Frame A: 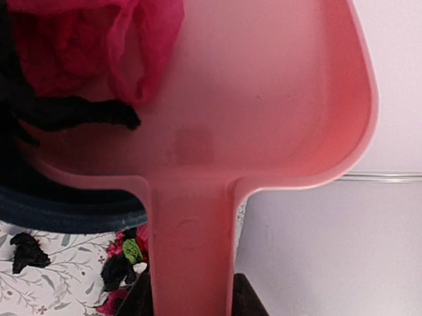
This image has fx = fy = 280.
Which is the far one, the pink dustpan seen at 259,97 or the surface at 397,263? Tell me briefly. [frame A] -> The surface at 397,263 is farther.
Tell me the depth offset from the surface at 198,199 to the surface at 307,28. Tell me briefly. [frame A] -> Roughly 4.1 centimeters.
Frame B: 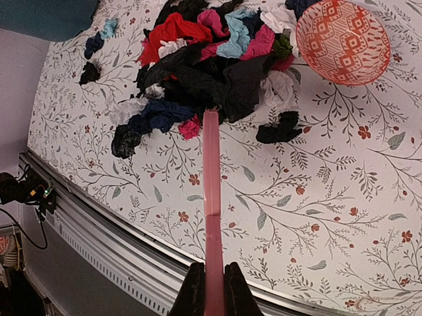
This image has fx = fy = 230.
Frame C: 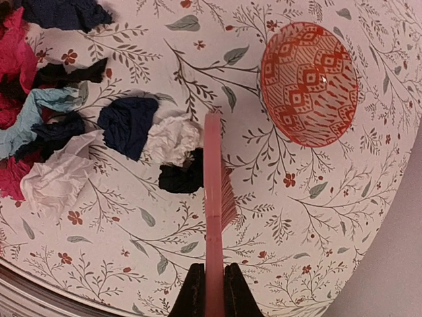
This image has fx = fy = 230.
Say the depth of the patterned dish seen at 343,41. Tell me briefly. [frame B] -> The depth is 24.0 centimeters.
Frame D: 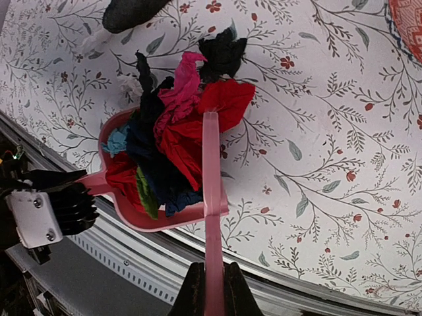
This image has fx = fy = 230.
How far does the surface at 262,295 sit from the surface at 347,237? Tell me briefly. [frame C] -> Just about 16.6 centimeters.
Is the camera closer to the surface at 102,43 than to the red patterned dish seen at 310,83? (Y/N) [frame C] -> Y.
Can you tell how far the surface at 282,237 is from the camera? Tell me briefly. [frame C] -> Looks like 27.3 centimeters.
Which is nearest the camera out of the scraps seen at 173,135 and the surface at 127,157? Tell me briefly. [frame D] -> The scraps seen at 173,135.
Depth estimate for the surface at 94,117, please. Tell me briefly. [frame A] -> Depth: 10.8 centimeters.
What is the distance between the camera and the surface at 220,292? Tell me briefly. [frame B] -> 7.4 centimeters, roughly.
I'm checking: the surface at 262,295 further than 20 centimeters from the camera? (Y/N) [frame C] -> Y.
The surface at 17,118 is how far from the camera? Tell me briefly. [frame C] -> Its depth is about 14.9 centimeters.
